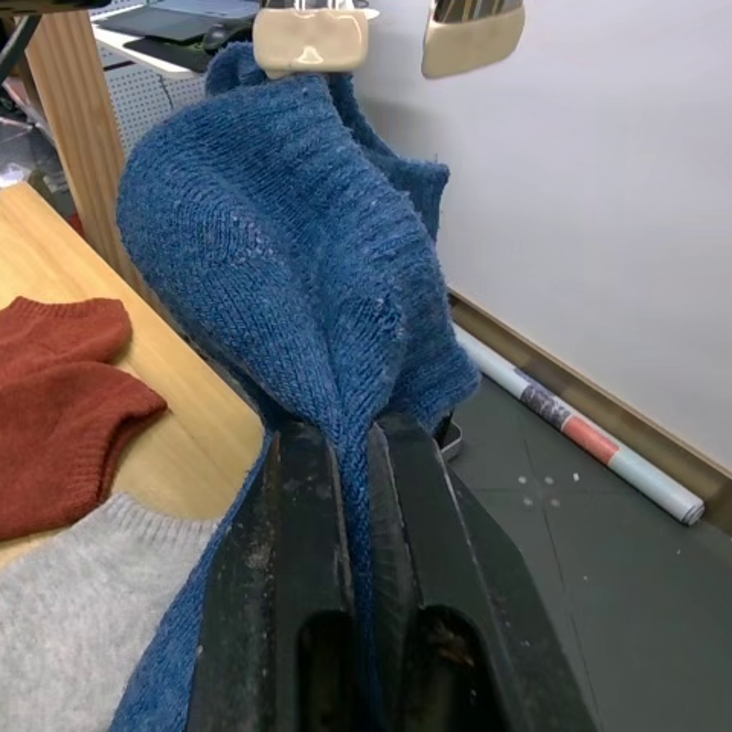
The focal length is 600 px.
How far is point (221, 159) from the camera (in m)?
0.114
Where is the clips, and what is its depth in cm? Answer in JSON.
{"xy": [314, 35], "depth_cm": 13.1}
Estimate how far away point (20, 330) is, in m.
0.364
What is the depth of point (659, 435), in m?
0.960
